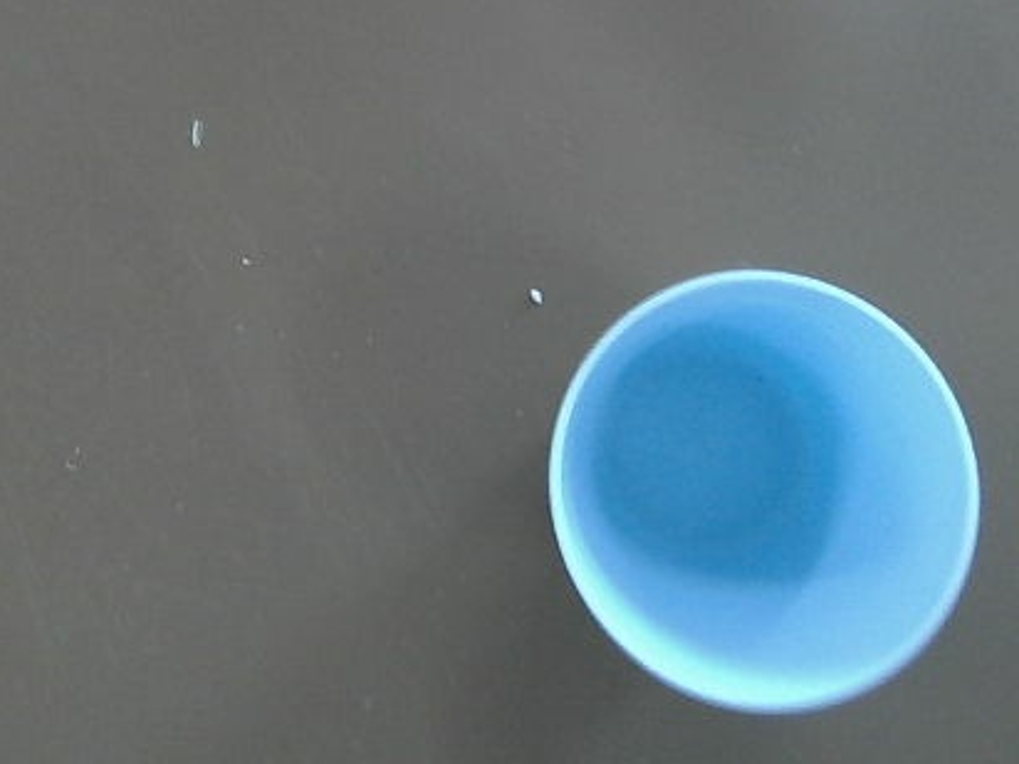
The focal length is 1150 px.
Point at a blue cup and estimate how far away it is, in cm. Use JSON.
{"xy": [765, 466], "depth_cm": 29.0}
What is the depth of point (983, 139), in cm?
29.9
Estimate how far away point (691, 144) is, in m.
0.302
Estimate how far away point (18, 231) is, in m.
0.307
